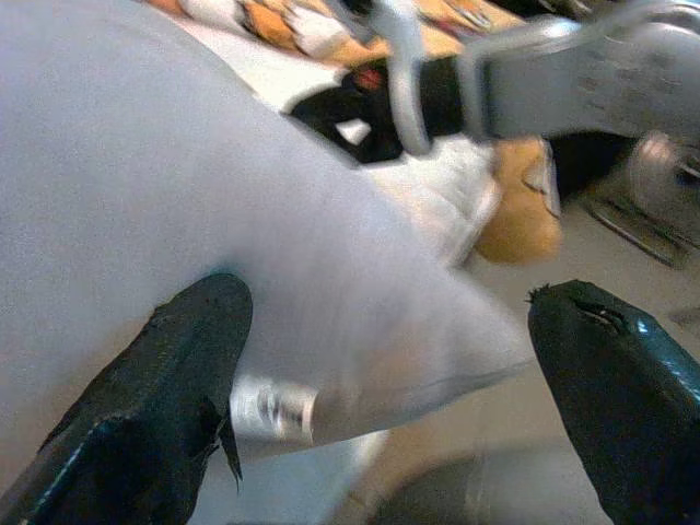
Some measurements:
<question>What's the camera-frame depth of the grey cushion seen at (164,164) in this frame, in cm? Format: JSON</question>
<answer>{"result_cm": 10.1}</answer>
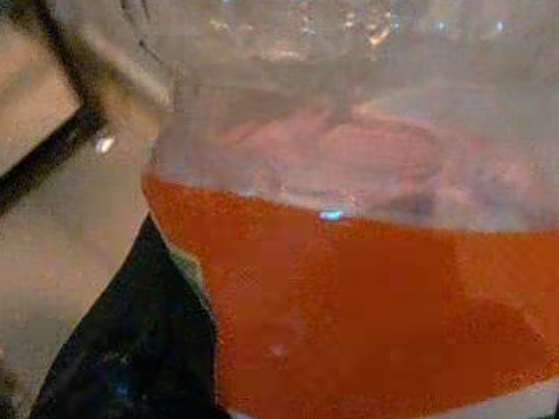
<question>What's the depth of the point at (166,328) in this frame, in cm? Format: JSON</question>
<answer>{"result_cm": 6.5}</answer>
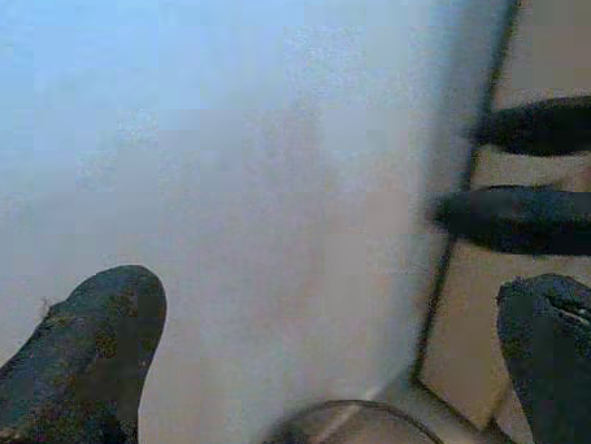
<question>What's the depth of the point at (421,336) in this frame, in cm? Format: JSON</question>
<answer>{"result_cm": 80.3}</answer>
